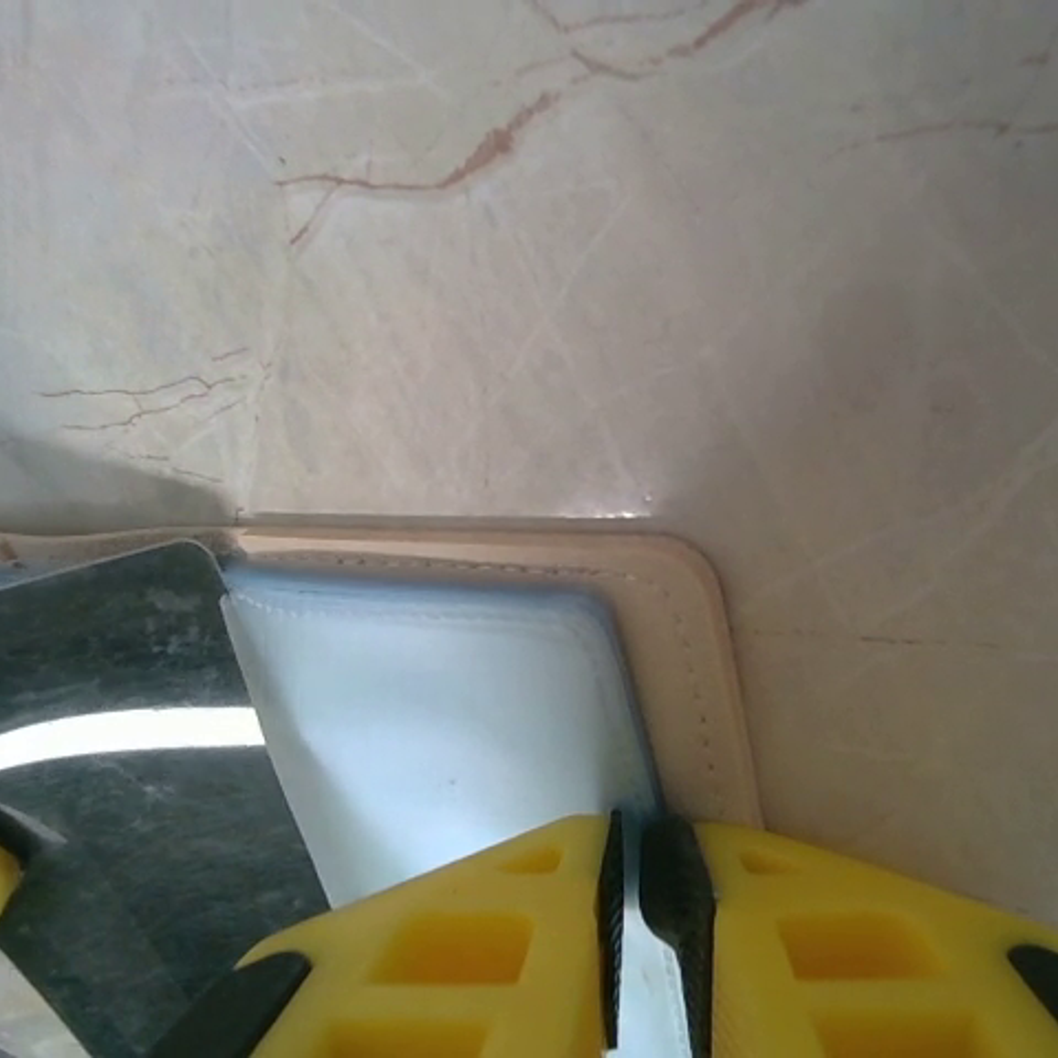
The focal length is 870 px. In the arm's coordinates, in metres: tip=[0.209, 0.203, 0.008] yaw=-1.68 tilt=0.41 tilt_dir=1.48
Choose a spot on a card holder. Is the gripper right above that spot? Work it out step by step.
Card holder: pixel (697, 640)
Where the gripper would land: (655, 858)
Gap right in the image ≈ 0.004 m
Gap up in the image ≈ 0.029 m
Image right, in the arm's axes = (cos(yaw), sin(yaw)) = (cos(-1.68), sin(-1.68)) = (-0.109, -0.994)
Image up, in the arm's axes = (-sin(yaw), cos(yaw)) = (0.994, -0.109)
Move = gap right · image right + gap up · image up = 0.004 · (-0.109, -0.994) + 0.029 · (0.994, -0.109) = (0.028, -0.007) m
New position = tip + move = (0.209, 0.203) + (0.028, -0.007) = (0.237, 0.196) m
Distance to move = √(0.028² + (-0.007)²) = 0.029 m
Lined up (within 0.02 m)? 0.029 ≥ 0.02, so no
